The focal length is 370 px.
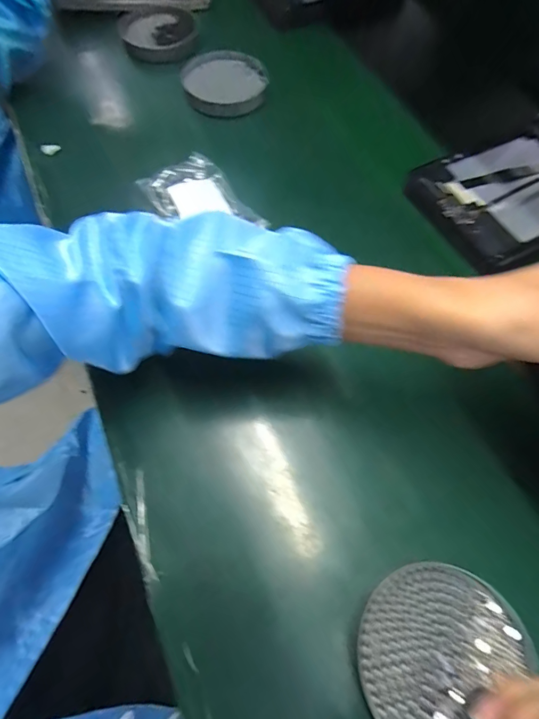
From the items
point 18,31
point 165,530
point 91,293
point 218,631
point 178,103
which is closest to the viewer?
point 91,293

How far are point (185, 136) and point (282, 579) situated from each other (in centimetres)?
67.2

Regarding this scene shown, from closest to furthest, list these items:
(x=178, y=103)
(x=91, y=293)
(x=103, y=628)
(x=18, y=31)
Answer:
(x=91, y=293) < (x=103, y=628) < (x=18, y=31) < (x=178, y=103)

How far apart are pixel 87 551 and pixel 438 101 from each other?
5.350 ft

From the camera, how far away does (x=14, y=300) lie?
0.624ft

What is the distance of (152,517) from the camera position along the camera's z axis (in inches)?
11.67

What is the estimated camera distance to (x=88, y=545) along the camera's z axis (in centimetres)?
35.9

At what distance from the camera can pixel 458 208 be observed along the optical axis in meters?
0.410

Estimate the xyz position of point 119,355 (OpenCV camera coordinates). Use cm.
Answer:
(-10.6, -0.3, 26.1)

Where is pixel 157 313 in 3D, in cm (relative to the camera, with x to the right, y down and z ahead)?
(-7.4, -3.0, 24.4)

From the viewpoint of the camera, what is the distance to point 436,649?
0.833ft

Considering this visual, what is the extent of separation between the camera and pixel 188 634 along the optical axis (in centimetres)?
26.2

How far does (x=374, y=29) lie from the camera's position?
712mm

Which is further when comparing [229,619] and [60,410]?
[60,410]

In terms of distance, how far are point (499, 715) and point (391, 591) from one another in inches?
3.87

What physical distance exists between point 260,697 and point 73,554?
0.206m

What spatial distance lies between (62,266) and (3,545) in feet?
0.551

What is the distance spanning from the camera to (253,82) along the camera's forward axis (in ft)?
1.679

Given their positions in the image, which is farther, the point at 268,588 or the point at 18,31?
the point at 18,31

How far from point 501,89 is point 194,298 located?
62.57 inches

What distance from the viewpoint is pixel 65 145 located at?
19.61 inches

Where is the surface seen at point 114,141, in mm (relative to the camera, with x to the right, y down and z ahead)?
(-232, -326, 554)

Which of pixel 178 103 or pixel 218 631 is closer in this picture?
pixel 218 631
